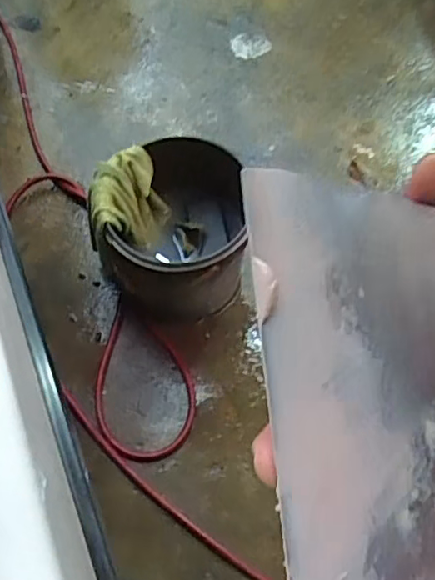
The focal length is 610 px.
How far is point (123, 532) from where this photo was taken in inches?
35.10

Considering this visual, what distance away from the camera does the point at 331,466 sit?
7.55 inches

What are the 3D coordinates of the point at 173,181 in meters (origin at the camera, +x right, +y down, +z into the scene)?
(-0.070, -0.173, 0.967)

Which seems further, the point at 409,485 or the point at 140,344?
the point at 140,344

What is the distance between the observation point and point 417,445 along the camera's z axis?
0.673 ft

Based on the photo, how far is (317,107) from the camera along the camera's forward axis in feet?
4.24

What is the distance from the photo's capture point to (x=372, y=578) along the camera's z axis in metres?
0.19

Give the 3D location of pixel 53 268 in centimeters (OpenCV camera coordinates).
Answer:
(-29.7, -3.9, 108.5)

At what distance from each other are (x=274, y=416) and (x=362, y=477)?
0.122 ft

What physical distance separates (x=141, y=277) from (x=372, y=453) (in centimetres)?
79.3

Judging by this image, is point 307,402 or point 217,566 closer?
point 307,402

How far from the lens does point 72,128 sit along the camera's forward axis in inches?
50.75

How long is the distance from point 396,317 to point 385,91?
122.6 centimetres

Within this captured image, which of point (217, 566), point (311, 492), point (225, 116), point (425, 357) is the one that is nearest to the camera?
point (311, 492)

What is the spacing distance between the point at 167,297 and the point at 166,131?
1.628 ft

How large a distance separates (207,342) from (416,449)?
820mm

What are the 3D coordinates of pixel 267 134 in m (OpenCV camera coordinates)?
(0.100, -0.311, 1.235)

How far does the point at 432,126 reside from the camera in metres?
1.28

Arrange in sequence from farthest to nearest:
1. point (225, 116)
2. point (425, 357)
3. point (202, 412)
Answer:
point (225, 116), point (202, 412), point (425, 357)

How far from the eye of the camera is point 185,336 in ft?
3.36

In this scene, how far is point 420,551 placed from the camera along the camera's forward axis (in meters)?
0.20

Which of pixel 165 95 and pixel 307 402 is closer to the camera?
pixel 307 402

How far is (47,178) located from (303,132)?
0.52 m
